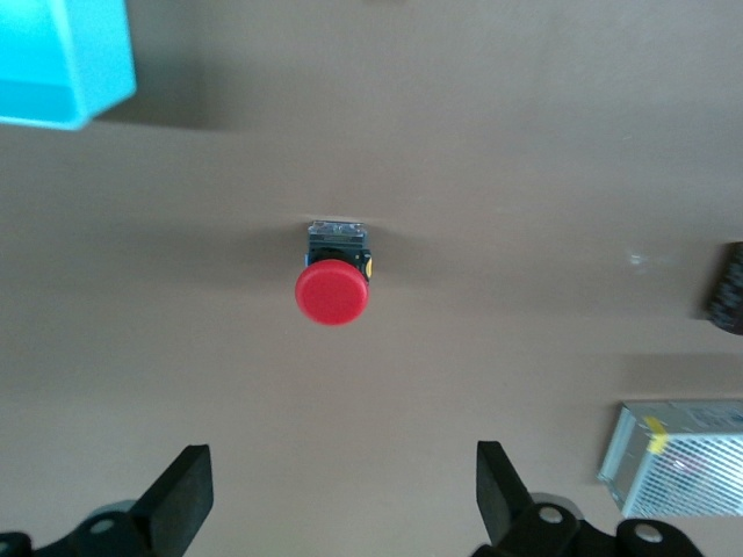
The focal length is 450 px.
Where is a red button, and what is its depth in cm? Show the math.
Location: (331, 290)
Edges: (295, 292), (367, 292)
Span in the image = 367 − 295 = 72 px
Actual span ≈ 3.9 cm
Depth = focal length × actual span / span in the image = 450 × 3.9 / 72 = 24.4 cm
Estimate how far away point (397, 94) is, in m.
0.264
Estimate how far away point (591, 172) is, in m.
0.289
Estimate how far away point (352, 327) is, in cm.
34.1
